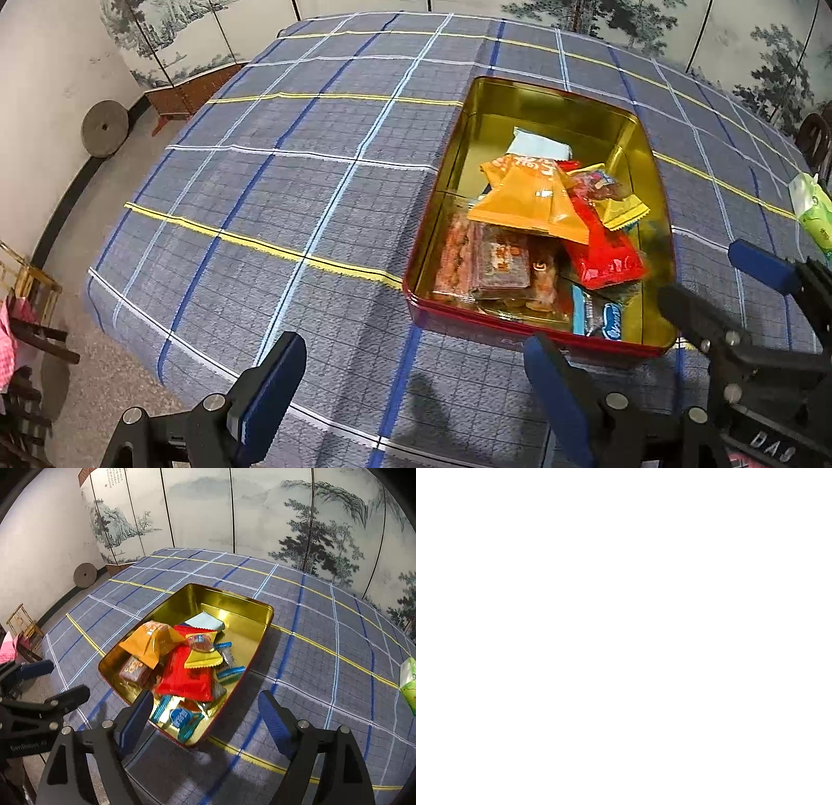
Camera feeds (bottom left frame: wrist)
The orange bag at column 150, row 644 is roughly 5.7cm across.
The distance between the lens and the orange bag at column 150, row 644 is 17.0cm.
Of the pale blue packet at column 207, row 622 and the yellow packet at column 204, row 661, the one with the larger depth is the pale blue packet.
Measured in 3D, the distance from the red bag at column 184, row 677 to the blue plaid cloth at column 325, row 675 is 22.0cm.
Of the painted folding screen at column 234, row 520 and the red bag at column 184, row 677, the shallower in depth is the red bag.
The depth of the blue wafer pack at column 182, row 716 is 16.5cm.
